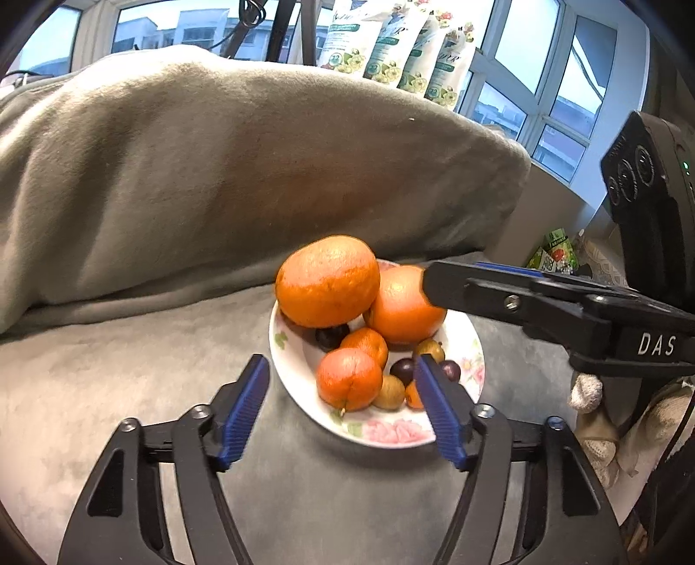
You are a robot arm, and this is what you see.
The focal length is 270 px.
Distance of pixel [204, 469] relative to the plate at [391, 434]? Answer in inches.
about 4.9 in
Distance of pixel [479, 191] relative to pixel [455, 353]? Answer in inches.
about 8.4 in
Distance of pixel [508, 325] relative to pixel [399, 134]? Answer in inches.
about 10.1 in
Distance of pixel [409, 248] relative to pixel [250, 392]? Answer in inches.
about 10.6 in
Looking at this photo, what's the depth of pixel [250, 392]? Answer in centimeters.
about 9.2 cm
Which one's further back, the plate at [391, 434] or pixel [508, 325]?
pixel [508, 325]
